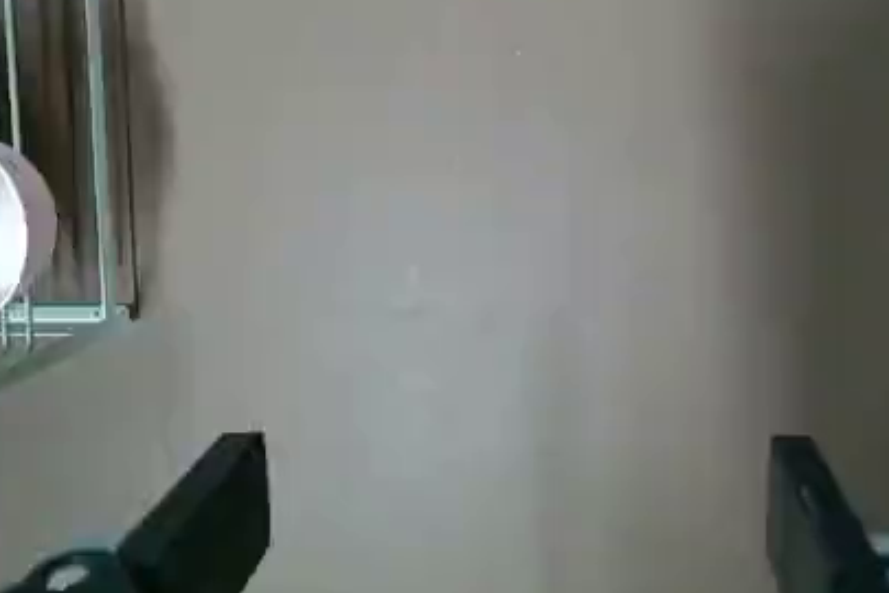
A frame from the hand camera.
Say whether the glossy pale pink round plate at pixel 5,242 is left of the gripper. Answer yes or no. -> yes
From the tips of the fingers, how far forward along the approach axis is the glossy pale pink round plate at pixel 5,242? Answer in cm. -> about 29.8 centimeters
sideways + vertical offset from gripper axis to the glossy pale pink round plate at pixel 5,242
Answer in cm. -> left by 30.3 centimeters, down by 2.6 centimeters
